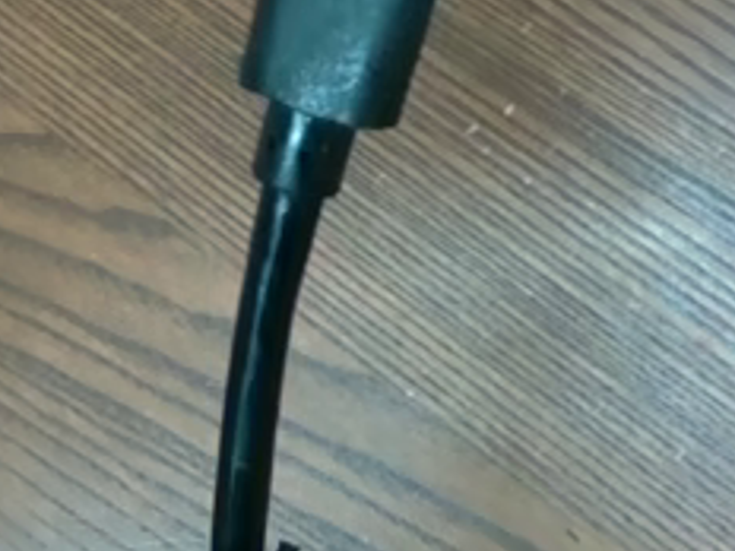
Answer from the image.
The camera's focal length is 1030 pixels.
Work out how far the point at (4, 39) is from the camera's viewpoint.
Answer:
30.9 centimetres
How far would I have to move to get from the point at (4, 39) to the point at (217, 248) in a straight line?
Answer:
9.7 centimetres
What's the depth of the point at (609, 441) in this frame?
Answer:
27.3 centimetres
